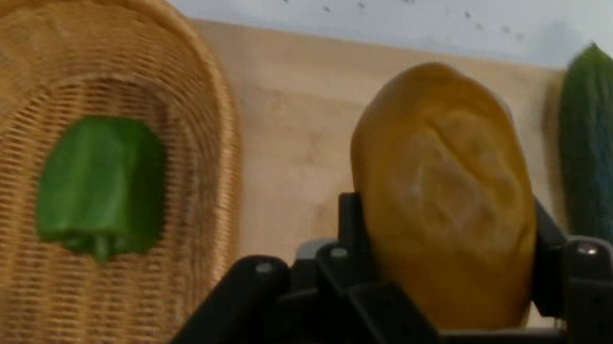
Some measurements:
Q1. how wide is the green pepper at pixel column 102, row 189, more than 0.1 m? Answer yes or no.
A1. No

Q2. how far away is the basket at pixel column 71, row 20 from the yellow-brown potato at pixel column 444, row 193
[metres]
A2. About 0.373 m apart.

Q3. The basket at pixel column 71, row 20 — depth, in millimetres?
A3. That's 450 mm.

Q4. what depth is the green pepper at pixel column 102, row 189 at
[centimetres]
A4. Roughly 37.5 cm.

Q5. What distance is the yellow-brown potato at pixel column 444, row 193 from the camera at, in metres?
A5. About 0.146 m.

